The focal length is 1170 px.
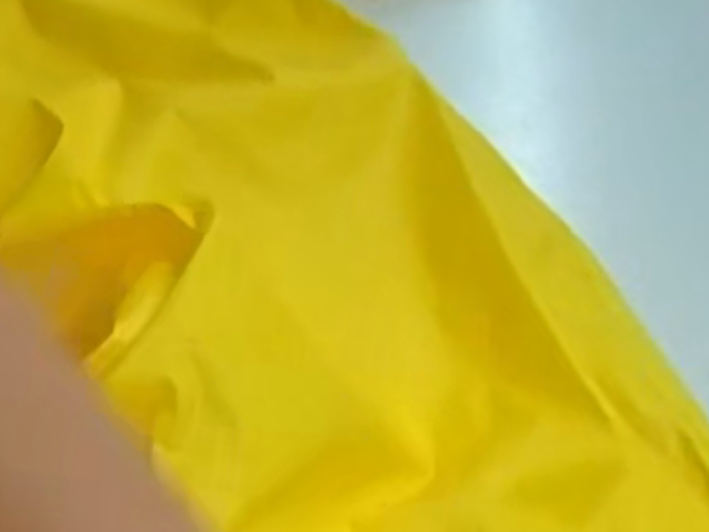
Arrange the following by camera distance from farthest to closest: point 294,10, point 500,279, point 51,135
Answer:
1. point 294,10
2. point 500,279
3. point 51,135

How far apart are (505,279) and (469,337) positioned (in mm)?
35

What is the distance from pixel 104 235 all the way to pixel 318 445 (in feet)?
0.351

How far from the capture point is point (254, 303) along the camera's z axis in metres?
0.406

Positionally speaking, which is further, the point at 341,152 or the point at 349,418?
the point at 341,152

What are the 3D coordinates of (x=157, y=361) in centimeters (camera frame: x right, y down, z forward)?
(-6.0, 2.9, 35.9)

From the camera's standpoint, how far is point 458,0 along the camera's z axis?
2.303ft

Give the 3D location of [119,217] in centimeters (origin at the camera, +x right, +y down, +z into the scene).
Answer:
(-8.5, -1.7, 41.6)

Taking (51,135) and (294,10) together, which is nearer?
(51,135)

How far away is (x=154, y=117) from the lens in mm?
493

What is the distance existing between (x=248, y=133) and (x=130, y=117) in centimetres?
5.6

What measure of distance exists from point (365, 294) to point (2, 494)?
0.740ft

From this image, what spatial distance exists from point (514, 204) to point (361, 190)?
0.246ft

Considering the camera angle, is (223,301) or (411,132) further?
(411,132)

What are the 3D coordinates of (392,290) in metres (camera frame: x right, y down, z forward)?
(0.015, 0.009, 0.481)

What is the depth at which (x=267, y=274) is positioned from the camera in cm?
42.2

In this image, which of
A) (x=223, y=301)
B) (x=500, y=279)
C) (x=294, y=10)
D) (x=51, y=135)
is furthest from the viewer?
(x=294, y=10)

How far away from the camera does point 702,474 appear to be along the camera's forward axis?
0.484 metres

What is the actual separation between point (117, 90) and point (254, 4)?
0.119 metres

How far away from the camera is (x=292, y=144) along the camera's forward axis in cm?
49.5

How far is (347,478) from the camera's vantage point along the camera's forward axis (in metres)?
0.413

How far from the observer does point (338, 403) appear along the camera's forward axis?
1.390 feet

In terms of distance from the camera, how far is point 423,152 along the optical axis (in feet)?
1.724
